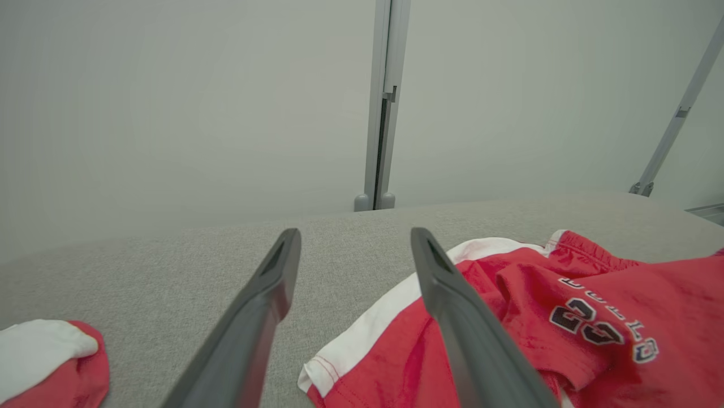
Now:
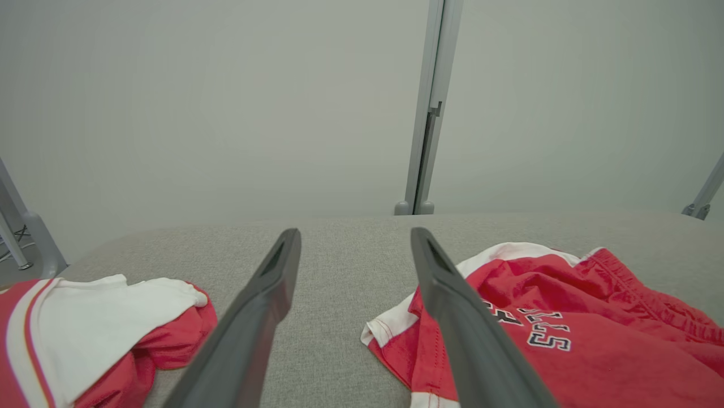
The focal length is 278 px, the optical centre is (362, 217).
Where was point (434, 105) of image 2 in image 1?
[389, 90]
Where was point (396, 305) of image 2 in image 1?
[346, 329]
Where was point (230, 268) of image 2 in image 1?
[138, 296]
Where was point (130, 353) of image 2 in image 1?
out of view
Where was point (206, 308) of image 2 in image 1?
[96, 357]
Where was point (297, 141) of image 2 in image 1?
[238, 133]
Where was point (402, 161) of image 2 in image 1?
[358, 151]
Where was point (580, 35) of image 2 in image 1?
[534, 15]
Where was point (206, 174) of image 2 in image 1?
[133, 175]
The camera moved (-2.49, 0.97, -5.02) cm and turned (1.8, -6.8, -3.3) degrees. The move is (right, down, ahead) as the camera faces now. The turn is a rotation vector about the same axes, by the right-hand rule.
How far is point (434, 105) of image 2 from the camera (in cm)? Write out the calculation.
Match in image 1: (389, 90)
Lens distortion: small
Corrected for the turn = (389, 90) rotated by (-1.8, 6.8, 3.3) degrees = (429, 101)
Disparity in x = 429 - 434 = -5 px, too small to triangulate
Depth by eye: about 67.1 cm
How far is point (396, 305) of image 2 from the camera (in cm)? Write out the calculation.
Match in image 1: (346, 329)
Lens distortion: small
Corrected for the turn = (346, 329) rotated by (-1.8, 6.8, 3.3) degrees = (372, 339)
Disparity in y = 339 - 305 = 34 px
Pixels from centre = 339 - 217 = 122 px
Depth = (focal length * move down - pixels from centre * move ahead) / disparity = (278 * 0.97 - 122 * (-5.02)) / 34 = (269.66 - (-612.44)) / 34 = 882.1 / 34 = 25.9 cm
